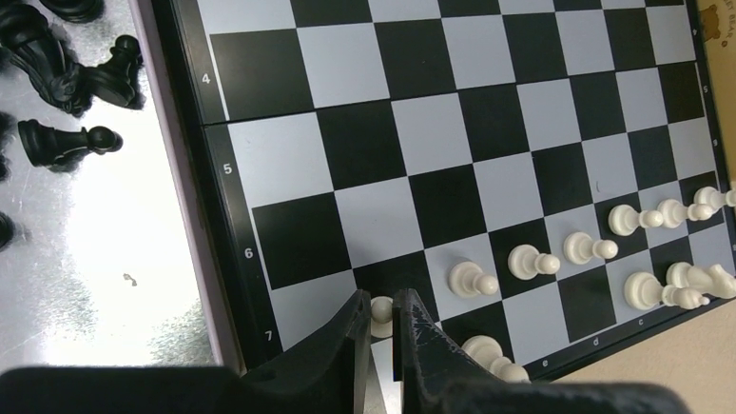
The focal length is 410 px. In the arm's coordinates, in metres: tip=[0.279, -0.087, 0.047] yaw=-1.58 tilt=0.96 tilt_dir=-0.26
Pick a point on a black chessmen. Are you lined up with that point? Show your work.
Black chessmen: at (110, 83)
Going straight down, the gripper lands at: (374, 296)
Offset right in the picture ≈ -0.095 m
Offset up in the picture ≈ 0.072 m
Picture right, in the arm's axes = (cos(yaw), sin(yaw)) = (cos(-1.58), sin(-1.58)) = (-0.009, -1.000)
Picture up, in the arm's axes = (-sin(yaw), cos(yaw)) = (1.000, -0.009)
Move = offset right × picture right + offset up × picture up = -0.095 × (-0.009, -1.000) + 0.072 × (1.000, -0.009) = (0.073, 0.094) m
New position = tip + move = (0.279, -0.087) + (0.073, 0.094) = (0.352, 0.007) m
Length of the move = √(0.073² + 0.094²) = 0.119 m
Lined up (within 0.02 m)? 0.119 ≥ 0.02, so no
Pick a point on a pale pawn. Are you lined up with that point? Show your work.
Pale pawn: at (530, 264)
Going straight down, the gripper lands at: (374, 296)
Offset right in the picture ≈ 0.069 m
Offset up in the picture ≈ 0.013 m
Picture right, in the arm's axes = (cos(yaw), sin(yaw)) = (cos(-1.58), sin(-1.58)) = (-0.009, -1.000)
Picture up, in the arm's axes = (-sin(yaw), cos(yaw)) = (1.000, -0.009)
Move = offset right × picture right + offset up × picture up = 0.069 × (-0.009, -1.000) + 0.013 × (1.000, -0.009) = (0.012, -0.069) m
New position = tip + move = (0.279, -0.087) + (0.012, -0.069) = (0.291, -0.156) m
Length of the move = √(0.012² + (-0.069)²) = 0.070 m
Lined up (within 0.02 m)? 0.070 ≥ 0.02, so no
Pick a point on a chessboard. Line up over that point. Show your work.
Chessboard: at (427, 131)
Going straight down, the gripper lands at: (374, 296)
Offset right in the picture ≈ 0.020 m
Offset up in the picture ≈ 0.068 m
Picture right, in the arm's axes = (cos(yaw), sin(yaw)) = (cos(-1.58), sin(-1.58)) = (-0.009, -1.000)
Picture up, in the arm's axes = (-sin(yaw), cos(yaw)) = (1.000, -0.009)
Move = offset right × picture right + offset up × picture up = 0.020 × (-0.009, -1.000) + 0.068 × (1.000, -0.009) = (0.068, -0.021) m
New position = tip + move = (0.279, -0.087) + (0.068, -0.021) = (0.347, -0.108) m
Length of the move = √(0.068² + (-0.021)²) = 0.071 m
Lined up already (within 0.02 m)? 0.071 ≥ 0.02, so no
